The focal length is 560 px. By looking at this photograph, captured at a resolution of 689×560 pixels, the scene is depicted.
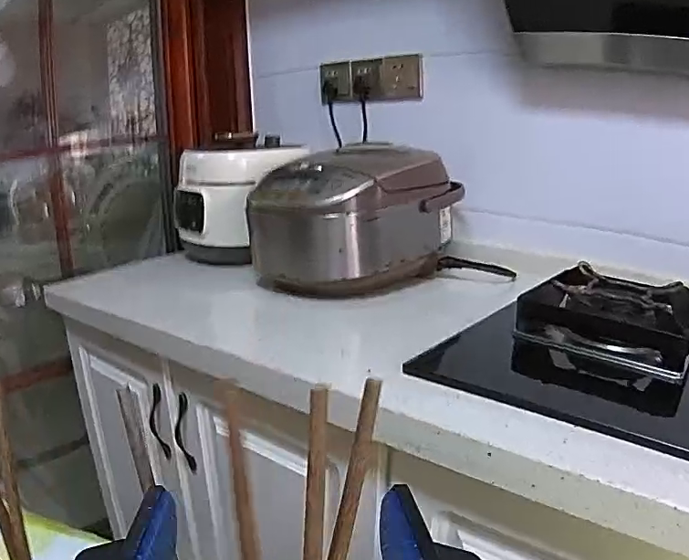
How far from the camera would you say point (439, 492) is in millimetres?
504

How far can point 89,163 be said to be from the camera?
1213 mm

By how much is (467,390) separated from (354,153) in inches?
18.36

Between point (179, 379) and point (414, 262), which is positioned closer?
point (179, 379)

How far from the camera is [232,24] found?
1.307 meters

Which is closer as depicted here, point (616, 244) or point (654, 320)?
point (654, 320)

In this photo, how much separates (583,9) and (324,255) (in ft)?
1.811

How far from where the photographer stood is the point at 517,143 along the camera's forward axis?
3.199ft

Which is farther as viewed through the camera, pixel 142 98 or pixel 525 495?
pixel 142 98

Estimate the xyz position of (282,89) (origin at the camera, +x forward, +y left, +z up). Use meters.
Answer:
(1.305, 0.139, 0.464)

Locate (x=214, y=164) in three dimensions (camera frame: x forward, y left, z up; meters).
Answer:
(1.033, 0.241, 0.222)

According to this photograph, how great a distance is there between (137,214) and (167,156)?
16.7cm

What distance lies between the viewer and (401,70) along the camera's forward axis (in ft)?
3.577

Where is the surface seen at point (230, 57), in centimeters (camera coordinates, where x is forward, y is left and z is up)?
(132.9, 27.0, 57.0)

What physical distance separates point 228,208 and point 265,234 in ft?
0.645

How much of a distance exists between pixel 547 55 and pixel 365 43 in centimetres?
43.7

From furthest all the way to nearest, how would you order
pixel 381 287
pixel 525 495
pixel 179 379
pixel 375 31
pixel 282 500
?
pixel 375 31, pixel 381 287, pixel 179 379, pixel 282 500, pixel 525 495

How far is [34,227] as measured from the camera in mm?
1114

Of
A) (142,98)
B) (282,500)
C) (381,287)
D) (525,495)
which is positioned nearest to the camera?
(525,495)

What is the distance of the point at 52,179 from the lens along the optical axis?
1138 millimetres

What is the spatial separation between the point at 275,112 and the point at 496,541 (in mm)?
1120

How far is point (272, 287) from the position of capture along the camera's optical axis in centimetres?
91.7

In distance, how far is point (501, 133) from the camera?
39.01 inches
